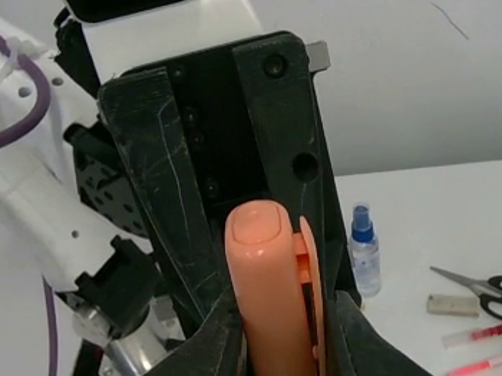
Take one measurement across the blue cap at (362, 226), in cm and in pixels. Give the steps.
True size ≈ 3.8 cm
Edge pixels: (362, 204), (362, 241)
Size in pixels = 241 - 204 = 37 px
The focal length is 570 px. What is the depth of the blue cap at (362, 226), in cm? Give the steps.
Distance = focal length · true size / size in pixels = 570 · 3.8 / 37 = 58.5 cm
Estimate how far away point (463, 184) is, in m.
0.739
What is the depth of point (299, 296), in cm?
11.9
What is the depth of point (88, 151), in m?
0.305
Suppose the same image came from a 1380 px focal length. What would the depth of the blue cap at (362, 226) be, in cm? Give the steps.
Distance = focal length · true size / size in pixels = 1380 · 3.8 / 37 = 141.7 cm
